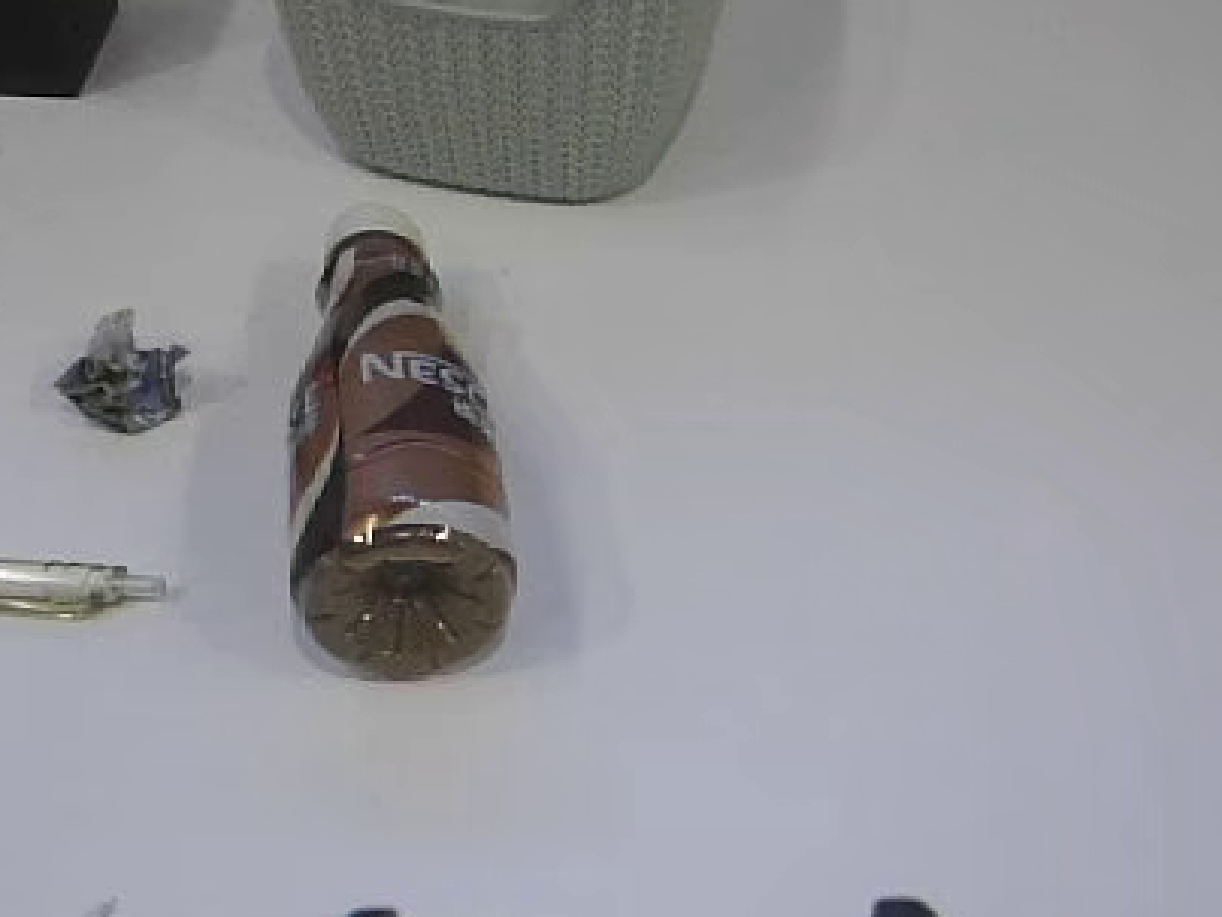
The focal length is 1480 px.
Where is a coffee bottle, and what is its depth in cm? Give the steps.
Pixel: (391, 449)
Edge pixels: (291, 456), (497, 451)
Size in pixels = sqrt((497 - 291)^2 + (456 - 451)^2) = 206 px
Actual size ≈ 5.4 cm
Distance = focal length * actual size / size in pixels = 1480 * 5.4 / 206 = 38.8 cm
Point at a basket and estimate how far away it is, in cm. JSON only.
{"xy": [497, 89], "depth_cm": 49.6}
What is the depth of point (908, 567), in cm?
44.0
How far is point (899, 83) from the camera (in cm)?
60.6
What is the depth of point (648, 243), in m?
0.531
